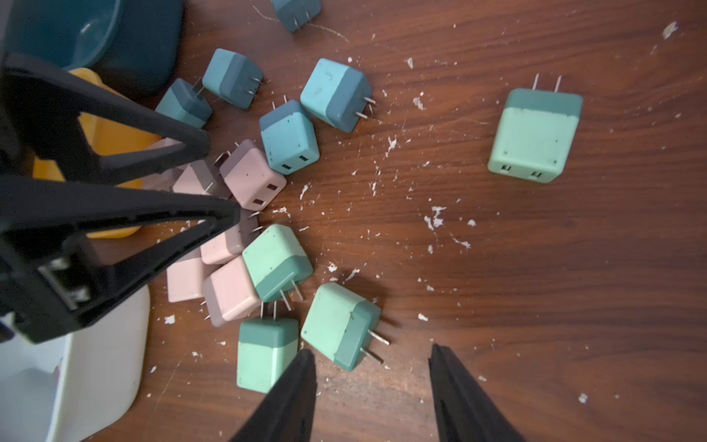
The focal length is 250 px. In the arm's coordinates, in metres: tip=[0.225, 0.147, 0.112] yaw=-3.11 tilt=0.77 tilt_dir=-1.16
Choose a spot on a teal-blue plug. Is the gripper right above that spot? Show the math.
Teal-blue plug: pixel (288, 135)
Where the gripper would land: (410, 326)
Offset right in the picture ≈ -0.097 m
Offset up in the picture ≈ 0.150 m
Picture right, in the arm's axes = (cos(yaw), sin(yaw)) = (cos(-3.11), sin(-3.11)) = (-1.000, -0.032)
Picture up, in the arm's axes = (-sin(yaw), cos(yaw)) = (0.032, -1.000)
Move = offset right × picture right + offset up × picture up = -0.097 × (-1.000, -0.032) + 0.150 × (0.032, -1.000) = (0.102, -0.147) m
New position = tip + move = (0.225, 0.147) + (0.102, -0.147) = (0.327, 0.000) m
Distance to move = √(0.102² + (-0.147)²) = 0.179 m
Lined up (within 0.02 m)? 0.179 ≥ 0.02, so no
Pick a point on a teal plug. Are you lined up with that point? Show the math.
Teal plug: pixel (538, 122)
Where the gripper would land: (410, 326)
Offset right in the picture ≈ 0.092 m
Offset up in the picture ≈ 0.124 m
Picture right, in the arm's axes = (cos(yaw), sin(yaw)) = (cos(-3.11), sin(-3.11)) = (-1.000, -0.032)
Picture up, in the arm's axes = (-sin(yaw), cos(yaw)) = (0.032, -1.000)
Move = offset right × picture right + offset up × picture up = 0.092 × (-1.000, -0.032) + 0.124 × (0.032, -1.000) = (-0.088, -0.127) m
New position = tip + move = (0.225, 0.147) + (-0.088, -0.127) = (0.137, 0.020) m
Distance to move = √((-0.088)² + (-0.127)²) = 0.155 m
Lined up (within 0.02 m)? 0.155 ≥ 0.02, so no
